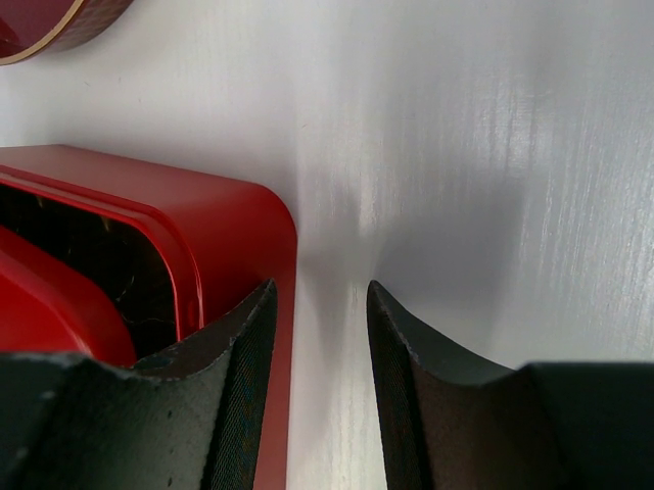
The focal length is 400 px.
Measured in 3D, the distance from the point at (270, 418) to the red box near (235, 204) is 0.09m.
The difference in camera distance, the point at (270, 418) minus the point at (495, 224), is 0.05m.
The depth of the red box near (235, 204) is 0.14m.
